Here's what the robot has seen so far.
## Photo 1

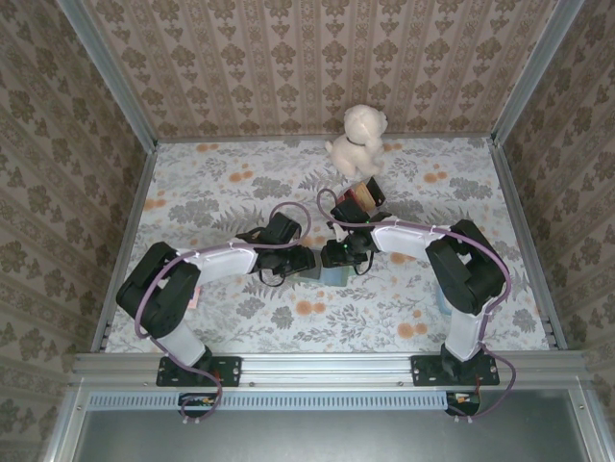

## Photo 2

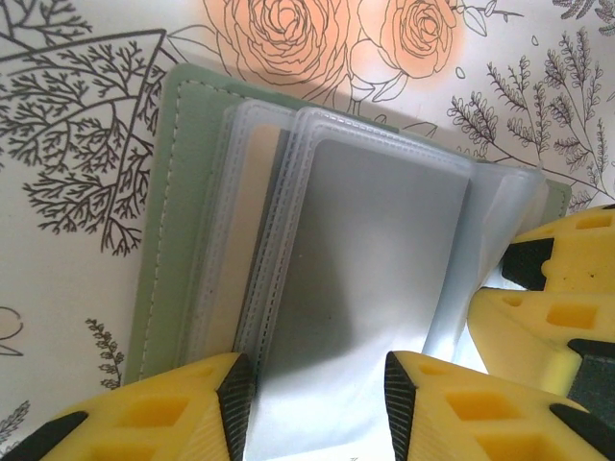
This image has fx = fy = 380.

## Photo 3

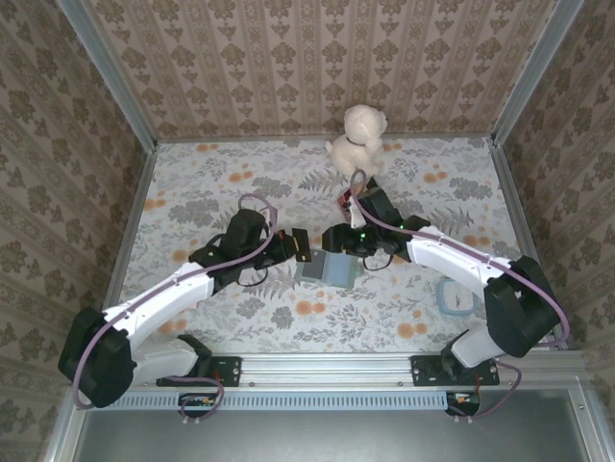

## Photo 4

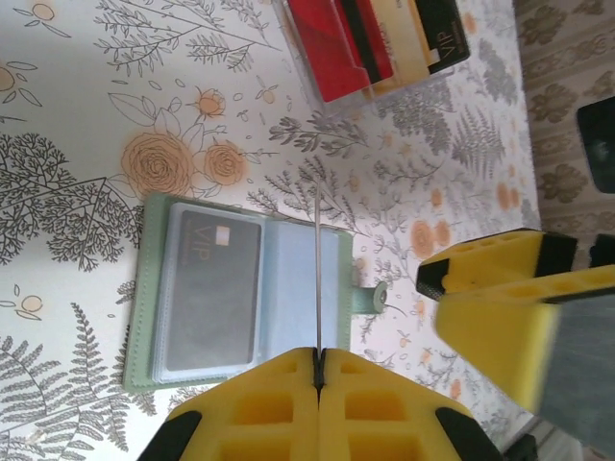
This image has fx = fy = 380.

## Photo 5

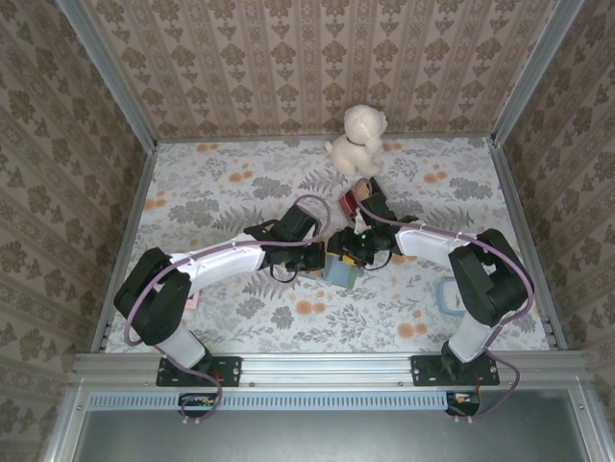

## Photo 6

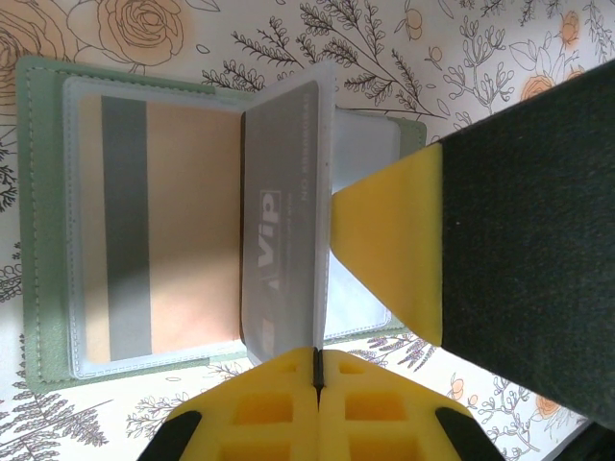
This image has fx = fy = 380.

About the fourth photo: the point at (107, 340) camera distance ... 18.5 centimetres
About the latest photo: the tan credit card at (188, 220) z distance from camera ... 13.2 centimetres
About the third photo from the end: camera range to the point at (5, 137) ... 16.6 centimetres
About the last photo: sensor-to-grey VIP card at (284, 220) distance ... 11.2 centimetres
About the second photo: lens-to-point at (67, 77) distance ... 7.1 centimetres
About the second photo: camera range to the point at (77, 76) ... 7.2 centimetres
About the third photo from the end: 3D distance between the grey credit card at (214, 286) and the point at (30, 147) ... 11.1 centimetres
